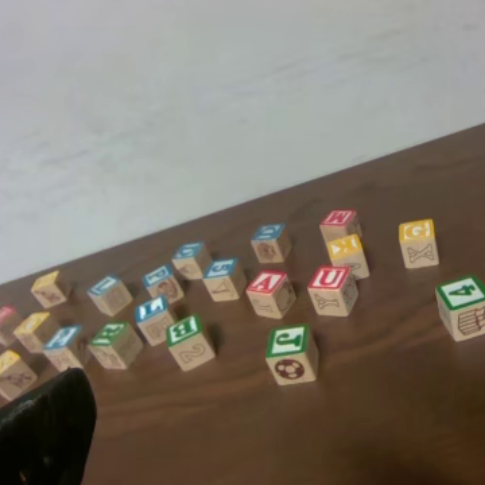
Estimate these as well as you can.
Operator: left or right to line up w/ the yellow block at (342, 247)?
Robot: For the yellow block at (342, 247), it's right.
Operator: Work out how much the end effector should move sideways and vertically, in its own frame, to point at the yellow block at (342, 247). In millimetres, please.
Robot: The alignment correction needed for the yellow block at (342, 247) in the tool frame is 33 millimetres right and 102 millimetres down.
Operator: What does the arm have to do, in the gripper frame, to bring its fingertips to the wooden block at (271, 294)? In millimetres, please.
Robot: It's 30 millimetres left, 128 millimetres down and 251 millimetres forward in the gripper's frame.
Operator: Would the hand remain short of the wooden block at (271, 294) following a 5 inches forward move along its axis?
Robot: yes
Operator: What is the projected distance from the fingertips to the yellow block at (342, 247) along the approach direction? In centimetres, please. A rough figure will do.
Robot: 29 centimetres forward.
